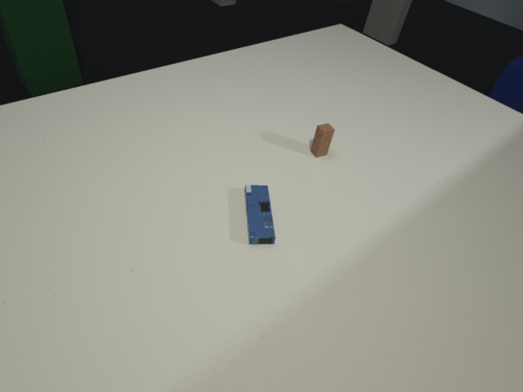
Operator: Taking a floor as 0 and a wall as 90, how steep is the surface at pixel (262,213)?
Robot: around 0°
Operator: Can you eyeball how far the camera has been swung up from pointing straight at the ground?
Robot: around 45°
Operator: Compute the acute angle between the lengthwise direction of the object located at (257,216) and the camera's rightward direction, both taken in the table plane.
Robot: around 85°
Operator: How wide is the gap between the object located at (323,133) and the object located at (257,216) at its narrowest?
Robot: around 0.128 meters
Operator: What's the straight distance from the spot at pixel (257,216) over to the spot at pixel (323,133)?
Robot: around 0.192 meters
